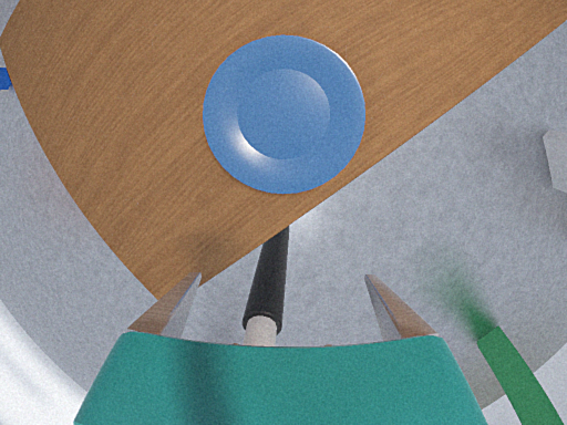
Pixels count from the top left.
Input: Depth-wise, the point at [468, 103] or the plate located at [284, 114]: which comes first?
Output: plate located at [284, 114]
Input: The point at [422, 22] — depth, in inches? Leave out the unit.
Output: 12.2
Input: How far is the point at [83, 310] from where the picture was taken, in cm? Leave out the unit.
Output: 156.7
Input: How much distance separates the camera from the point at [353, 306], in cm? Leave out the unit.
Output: 134.5
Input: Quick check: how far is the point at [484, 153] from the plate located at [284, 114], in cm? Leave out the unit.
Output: 122.5
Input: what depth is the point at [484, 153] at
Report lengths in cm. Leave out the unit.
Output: 100.3
